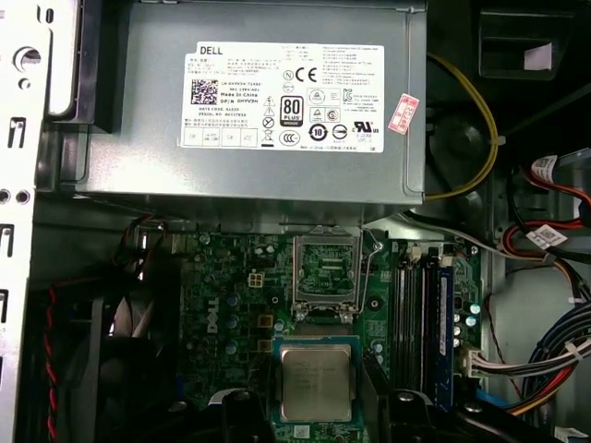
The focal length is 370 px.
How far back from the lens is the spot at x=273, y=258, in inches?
11.0 inches

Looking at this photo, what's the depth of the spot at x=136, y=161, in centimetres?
14.0 centimetres

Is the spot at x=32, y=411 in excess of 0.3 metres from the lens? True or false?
false

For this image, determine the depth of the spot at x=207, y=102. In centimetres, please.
14.1 centimetres

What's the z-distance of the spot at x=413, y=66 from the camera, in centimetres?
14.1 centimetres

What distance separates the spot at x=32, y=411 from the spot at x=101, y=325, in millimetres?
34 millimetres

